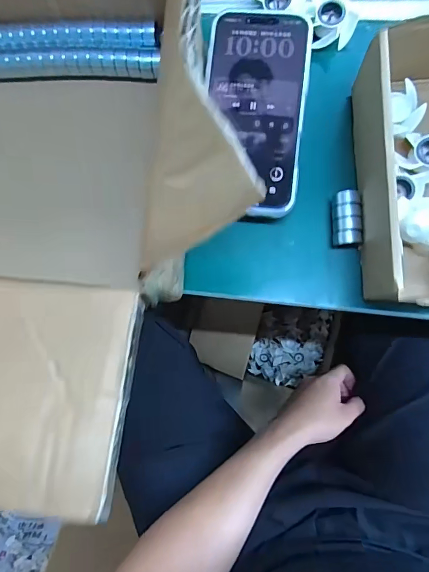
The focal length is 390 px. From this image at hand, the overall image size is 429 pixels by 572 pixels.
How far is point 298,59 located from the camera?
0.32 m

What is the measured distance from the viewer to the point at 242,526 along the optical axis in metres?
0.42

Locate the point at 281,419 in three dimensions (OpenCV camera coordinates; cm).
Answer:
(8.4, 16.8, 48.1)

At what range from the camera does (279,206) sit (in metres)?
0.31

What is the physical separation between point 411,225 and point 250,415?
61.4cm

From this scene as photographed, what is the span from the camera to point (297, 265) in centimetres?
33.9

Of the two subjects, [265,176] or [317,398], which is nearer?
[265,176]

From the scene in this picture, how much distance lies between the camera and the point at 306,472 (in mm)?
499

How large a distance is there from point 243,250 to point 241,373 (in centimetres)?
55.4

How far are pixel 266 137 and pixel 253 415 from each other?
0.64 m

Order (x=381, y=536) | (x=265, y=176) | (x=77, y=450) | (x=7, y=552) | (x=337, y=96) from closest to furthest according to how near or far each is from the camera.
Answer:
(x=77, y=450) → (x=265, y=176) → (x=337, y=96) → (x=381, y=536) → (x=7, y=552)

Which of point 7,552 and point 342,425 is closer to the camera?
point 342,425

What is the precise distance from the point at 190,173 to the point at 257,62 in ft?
0.77

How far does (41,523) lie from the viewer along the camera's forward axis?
808 mm

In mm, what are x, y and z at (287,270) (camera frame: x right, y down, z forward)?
(64, -13, 340)

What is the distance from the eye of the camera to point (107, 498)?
19.4 centimetres

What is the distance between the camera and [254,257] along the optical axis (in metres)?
0.34

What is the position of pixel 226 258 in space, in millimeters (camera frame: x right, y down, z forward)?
(10, -24, 341)

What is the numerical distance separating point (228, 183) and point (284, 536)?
454mm

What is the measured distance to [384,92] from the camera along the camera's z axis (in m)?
0.26

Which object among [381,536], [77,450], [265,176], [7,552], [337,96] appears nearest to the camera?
[77,450]

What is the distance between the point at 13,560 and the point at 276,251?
87.6 centimetres

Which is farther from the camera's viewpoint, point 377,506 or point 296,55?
point 377,506
